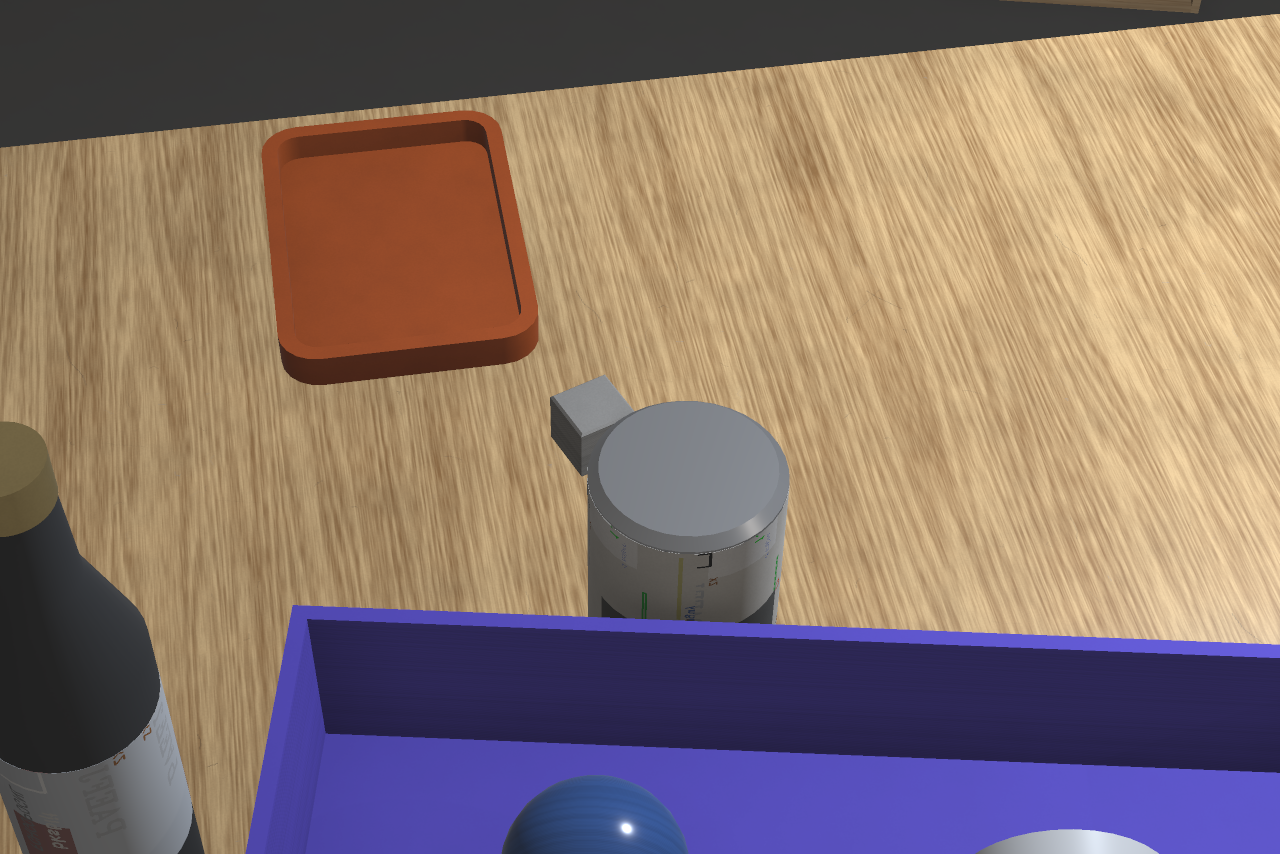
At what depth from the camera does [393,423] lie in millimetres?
945

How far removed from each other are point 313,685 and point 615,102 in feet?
1.361

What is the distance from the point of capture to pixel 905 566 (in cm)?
89.4

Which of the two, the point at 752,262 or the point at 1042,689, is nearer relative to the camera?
the point at 1042,689

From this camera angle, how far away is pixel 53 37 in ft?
7.940

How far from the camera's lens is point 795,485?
92.4cm

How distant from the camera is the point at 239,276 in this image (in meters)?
1.007

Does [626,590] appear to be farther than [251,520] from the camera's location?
No

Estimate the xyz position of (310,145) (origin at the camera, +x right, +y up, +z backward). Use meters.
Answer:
(-0.162, 0.138, -1.057)

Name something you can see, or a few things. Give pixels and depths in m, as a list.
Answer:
- tray (396, 248): 1.018 m
- block (585, 418): 0.912 m

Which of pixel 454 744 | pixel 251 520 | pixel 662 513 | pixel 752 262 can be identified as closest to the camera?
pixel 662 513

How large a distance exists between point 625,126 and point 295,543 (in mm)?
307

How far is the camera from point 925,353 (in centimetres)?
97.9

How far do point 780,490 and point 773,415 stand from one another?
0.176 metres

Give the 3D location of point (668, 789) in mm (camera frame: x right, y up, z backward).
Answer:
(11, -137, -813)

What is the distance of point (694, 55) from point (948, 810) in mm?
1701

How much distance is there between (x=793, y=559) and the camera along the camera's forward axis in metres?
0.896

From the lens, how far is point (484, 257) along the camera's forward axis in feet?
3.327
